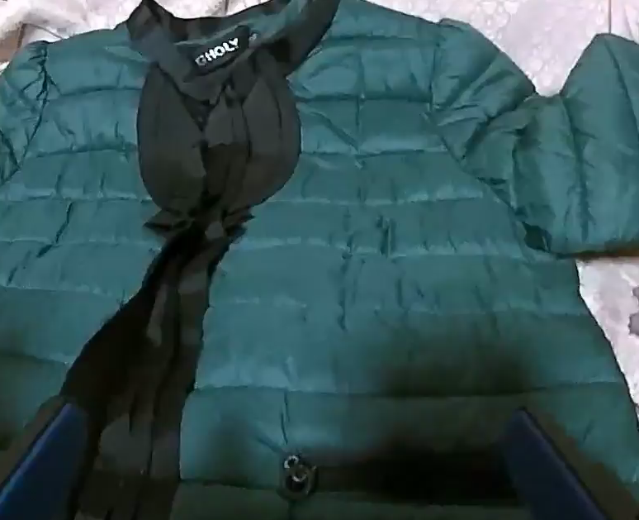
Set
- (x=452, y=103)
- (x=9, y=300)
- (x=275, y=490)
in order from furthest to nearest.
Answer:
(x=452, y=103), (x=9, y=300), (x=275, y=490)

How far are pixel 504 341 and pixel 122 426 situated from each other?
0.173 metres

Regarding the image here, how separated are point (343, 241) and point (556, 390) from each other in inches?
5.50

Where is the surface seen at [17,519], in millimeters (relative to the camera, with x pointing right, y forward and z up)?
(-53, 69, -46)

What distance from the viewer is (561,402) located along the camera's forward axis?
0.194m

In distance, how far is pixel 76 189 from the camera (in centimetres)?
33.9

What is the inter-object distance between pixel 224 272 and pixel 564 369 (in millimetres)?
175

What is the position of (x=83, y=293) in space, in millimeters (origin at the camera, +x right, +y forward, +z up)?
(-129, 256, -18)

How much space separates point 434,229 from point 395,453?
0.142 m

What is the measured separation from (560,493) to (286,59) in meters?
0.354

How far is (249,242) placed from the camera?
0.282 m

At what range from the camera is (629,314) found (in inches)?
10.48

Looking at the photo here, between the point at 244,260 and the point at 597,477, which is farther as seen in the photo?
the point at 244,260

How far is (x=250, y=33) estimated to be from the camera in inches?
14.56

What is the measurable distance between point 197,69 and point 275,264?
0.632 ft

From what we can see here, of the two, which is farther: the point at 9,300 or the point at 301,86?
the point at 301,86

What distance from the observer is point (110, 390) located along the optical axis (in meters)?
0.205

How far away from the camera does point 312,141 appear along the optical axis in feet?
1.168

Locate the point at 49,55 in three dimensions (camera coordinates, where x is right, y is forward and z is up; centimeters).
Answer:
(-23.4, 37.3, 18.0)

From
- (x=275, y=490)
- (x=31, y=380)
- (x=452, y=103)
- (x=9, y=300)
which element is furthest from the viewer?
(x=452, y=103)

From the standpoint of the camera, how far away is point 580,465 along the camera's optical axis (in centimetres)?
8.0

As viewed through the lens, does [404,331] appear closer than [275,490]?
No

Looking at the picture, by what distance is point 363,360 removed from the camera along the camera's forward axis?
217 mm
